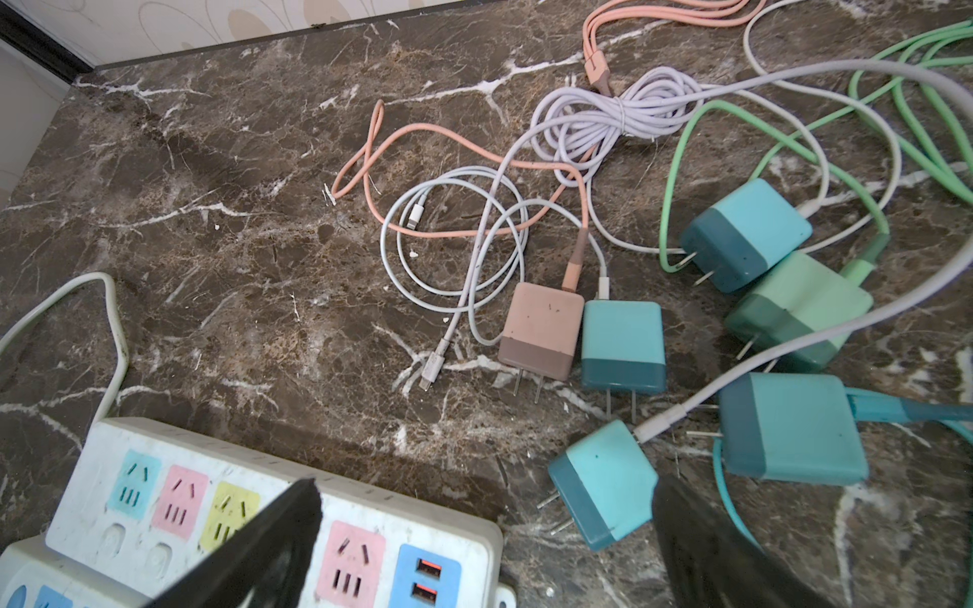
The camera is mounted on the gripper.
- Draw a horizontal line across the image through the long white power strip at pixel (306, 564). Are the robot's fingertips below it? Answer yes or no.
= No
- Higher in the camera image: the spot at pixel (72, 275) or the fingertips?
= The spot at pixel (72, 275)
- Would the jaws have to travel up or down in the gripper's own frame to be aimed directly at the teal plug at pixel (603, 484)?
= down
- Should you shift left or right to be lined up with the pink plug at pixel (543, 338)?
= right
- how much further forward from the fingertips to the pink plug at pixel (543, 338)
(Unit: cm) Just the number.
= 9.8
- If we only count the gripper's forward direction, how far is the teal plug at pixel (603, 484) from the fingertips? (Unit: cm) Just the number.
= 4.6
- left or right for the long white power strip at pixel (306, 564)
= left
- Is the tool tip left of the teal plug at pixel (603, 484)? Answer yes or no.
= Yes
